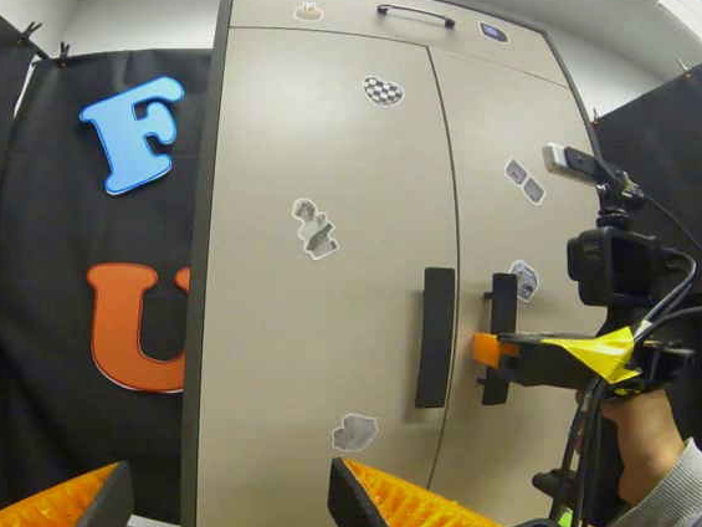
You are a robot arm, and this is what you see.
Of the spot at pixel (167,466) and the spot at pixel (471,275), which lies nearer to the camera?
spot at pixel (471,275)
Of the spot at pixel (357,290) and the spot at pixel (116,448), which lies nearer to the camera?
spot at pixel (357,290)
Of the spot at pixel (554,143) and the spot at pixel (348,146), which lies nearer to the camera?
spot at pixel (348,146)
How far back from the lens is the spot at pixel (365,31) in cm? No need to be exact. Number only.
43
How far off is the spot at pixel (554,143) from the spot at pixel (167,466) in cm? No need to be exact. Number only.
98
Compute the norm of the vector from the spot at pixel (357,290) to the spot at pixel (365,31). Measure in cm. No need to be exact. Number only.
37
